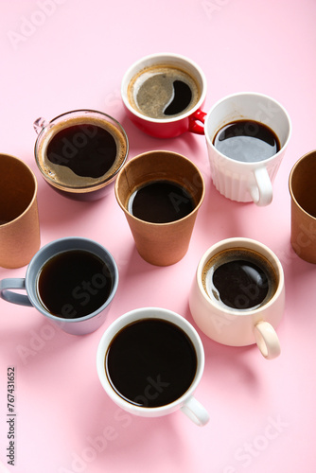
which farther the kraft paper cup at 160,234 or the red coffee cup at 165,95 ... the red coffee cup
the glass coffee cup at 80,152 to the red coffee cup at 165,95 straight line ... 4.4 inches
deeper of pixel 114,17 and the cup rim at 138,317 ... pixel 114,17
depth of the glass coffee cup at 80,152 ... 34.8 inches
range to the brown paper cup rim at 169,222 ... 31.5 inches
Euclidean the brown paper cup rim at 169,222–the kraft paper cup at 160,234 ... 0.6 inches
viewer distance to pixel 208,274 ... 32.1 inches
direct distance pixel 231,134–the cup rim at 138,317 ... 8.3 inches
